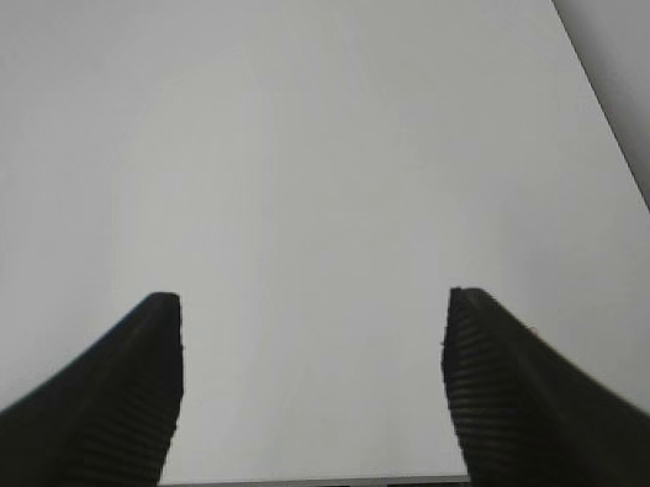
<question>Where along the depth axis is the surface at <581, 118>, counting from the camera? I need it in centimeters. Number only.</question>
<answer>47.7</answer>
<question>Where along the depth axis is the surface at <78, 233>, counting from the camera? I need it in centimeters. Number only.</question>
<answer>37.9</answer>
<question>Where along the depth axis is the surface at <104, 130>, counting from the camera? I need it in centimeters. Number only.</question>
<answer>43.1</answer>
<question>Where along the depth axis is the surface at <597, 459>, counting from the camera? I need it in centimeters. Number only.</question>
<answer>6.8</answer>
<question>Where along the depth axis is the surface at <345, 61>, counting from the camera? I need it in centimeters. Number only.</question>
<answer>49.3</answer>
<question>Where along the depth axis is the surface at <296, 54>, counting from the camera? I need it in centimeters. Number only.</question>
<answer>49.2</answer>
